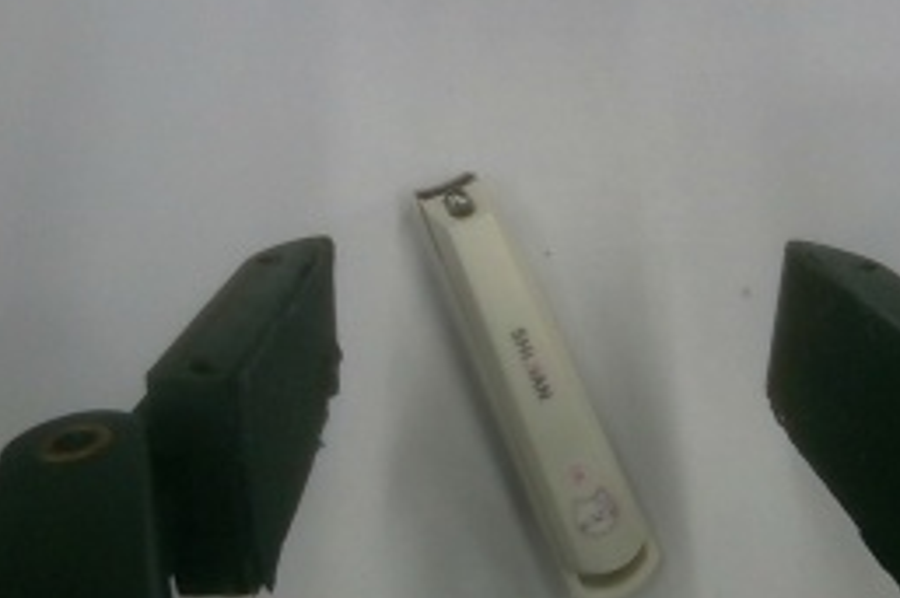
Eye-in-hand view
**Question:** Work out how long the cream nail clipper at column 583, row 498 is. Give it in inches. Reply in plain English.
**Answer:** End to end, the cream nail clipper at column 583, row 498 spans about 2.8 inches.

**Question:** Teleop here, how wide is the cream nail clipper at column 583, row 498 so I can set the jaws? Give it in inches. Reply in plain English.
**Answer:** The cream nail clipper at column 583, row 498 is approximately 0.6 inches in width.

